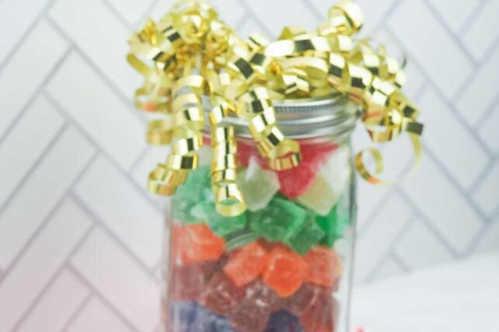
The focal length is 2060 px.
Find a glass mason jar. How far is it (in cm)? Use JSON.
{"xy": [262, 279], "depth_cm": 102.2}
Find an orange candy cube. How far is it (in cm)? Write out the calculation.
Location: (196, 243)
Edges: (171, 240), (224, 249)
Size in the image = sqrt((224 - 171)**2 + (249 - 240)**2) = 54 px
Actual size ~ 2.7 cm
Depth = focal length * actual size / size in the image = 2060 * 2.7 / 54 = 103.0 cm
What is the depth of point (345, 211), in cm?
104.7
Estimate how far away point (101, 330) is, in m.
1.185
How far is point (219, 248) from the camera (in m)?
1.025
